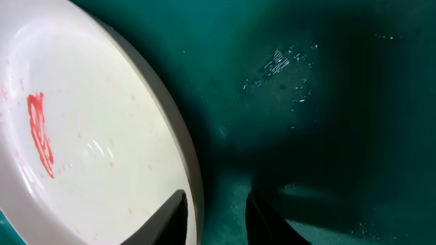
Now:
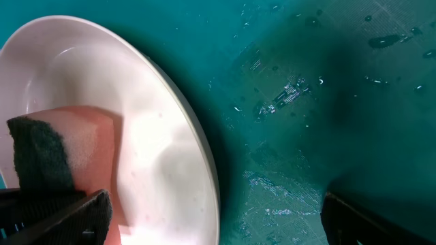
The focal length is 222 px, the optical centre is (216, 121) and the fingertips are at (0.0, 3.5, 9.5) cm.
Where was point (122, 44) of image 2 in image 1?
[83, 15]
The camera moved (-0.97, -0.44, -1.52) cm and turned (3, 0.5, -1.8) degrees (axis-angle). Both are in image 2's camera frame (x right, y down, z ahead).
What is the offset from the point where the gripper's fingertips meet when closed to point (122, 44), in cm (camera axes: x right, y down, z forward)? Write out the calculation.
Same point in image 1: (83, 15)
Lens distortion: small
Without the rotation = (83, 15) rotated by (-3, -0.5, 1.8) degrees = (87, 24)
Shift in x = 87 − 122 = -35 px
Pixels from centre = 87 − 216 = -129 px
Depth = (focal length × move right − pixels from centre × move ahead) ÷ shift = (222 × (-0.97) − (-129) × (-1.52)) ÷ (-35) = (-215.34 − 196.08) ÷ (-35) = -411.42 ÷ (-35) = 11.8 cm
Right of the camera = (x − centre x) × depth ÷ focal length = (122 − 216) × 11.8 ÷ 222 = -5.0 cm
Down from the camera = (y − centre y) × depth ÷ focal length = (44 − 121) × 11.8 ÷ 222 = -4.1 cm
From the fingertips = (right, down, depth) − fingertips = (-5.0, -4.1, 11.8) − (0.0, 3.5, 9.5) = (-5.0, -7.6, 2.3) cm
Between the fingers? no
